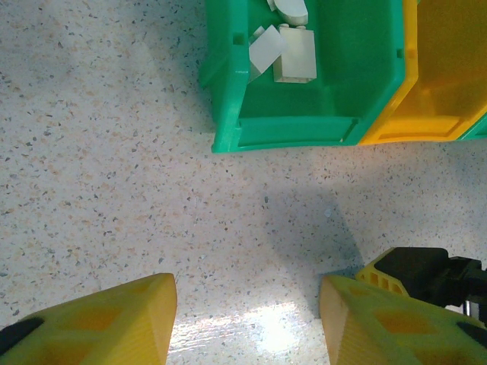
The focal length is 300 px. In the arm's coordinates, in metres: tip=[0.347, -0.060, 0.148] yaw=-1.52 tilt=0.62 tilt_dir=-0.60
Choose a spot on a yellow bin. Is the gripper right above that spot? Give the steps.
Yellow bin: at (449, 68)
Where the gripper would land: (175, 229)
Gap right in the image ~ 0.248 m
Gap up in the image ~ 0.144 m
Image right, in the arm's axes = (cos(yaw), sin(yaw)) = (cos(-1.52), sin(-1.52)) = (0.051, -0.999)
Image up, in the arm's axes = (-sin(yaw), cos(yaw)) = (0.999, 0.051)
Move = gap right * image right + gap up * image up = 0.248 * (0.051, -0.999) + 0.144 * (0.999, 0.051) = (0.157, -0.240) m
New position = tip + move = (0.347, -0.060) + (0.157, -0.240) = (0.504, -0.300) m
Distance to move = sqrt(0.157**2 + (-0.240)**2) = 0.287 m
Lined up (within 0.02 m)? 0.287 >= 0.02, so no
